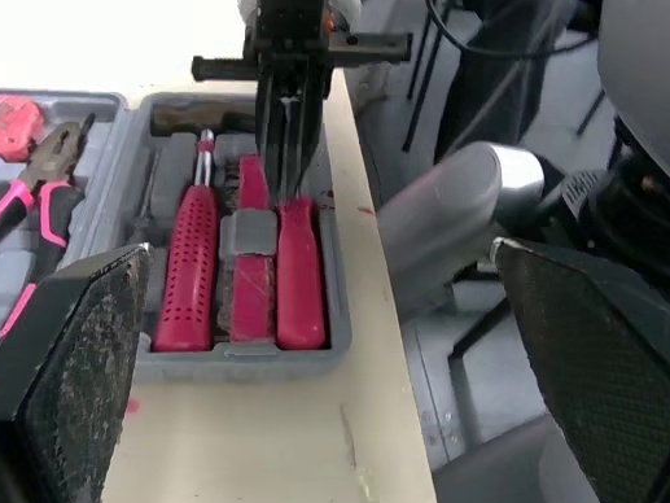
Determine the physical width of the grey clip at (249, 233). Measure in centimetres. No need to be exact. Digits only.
3
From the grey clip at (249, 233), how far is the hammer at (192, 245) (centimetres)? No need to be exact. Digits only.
3
